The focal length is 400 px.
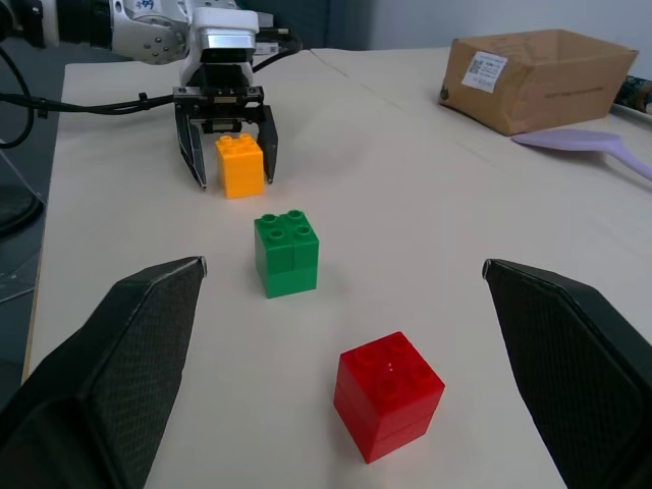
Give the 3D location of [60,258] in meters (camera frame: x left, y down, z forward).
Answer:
(0.171, 0.010, 0.263)

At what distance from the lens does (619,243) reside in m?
0.310

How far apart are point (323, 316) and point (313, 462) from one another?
8.4 cm

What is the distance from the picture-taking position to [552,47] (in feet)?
1.882

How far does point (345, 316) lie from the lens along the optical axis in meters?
0.238

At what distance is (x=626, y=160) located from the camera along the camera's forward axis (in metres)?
0.399

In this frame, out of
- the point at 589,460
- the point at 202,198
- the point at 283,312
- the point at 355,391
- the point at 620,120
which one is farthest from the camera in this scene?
the point at 620,120

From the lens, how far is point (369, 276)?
0.266 m

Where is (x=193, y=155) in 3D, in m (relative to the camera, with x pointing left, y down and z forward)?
(0.103, -0.071, 0.326)

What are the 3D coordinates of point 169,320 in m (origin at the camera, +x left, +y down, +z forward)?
(0.030, 0.015, 0.079)

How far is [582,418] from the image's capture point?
0.065 m

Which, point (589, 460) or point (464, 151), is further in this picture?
point (464, 151)

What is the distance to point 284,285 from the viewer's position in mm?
243

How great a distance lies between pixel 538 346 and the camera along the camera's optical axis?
7.7 cm

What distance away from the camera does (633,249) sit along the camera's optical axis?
305 millimetres

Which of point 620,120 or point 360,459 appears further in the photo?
point 620,120

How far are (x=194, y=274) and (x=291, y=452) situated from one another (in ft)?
0.381

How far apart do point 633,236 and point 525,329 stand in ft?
1.041

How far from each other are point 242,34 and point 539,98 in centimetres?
34.4

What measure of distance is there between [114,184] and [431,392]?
0.998ft

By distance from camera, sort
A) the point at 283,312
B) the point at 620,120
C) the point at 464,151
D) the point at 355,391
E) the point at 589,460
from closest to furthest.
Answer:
the point at 589,460
the point at 355,391
the point at 283,312
the point at 464,151
the point at 620,120

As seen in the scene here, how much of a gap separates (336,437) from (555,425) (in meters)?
0.127

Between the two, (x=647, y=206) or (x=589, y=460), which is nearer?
(x=589, y=460)
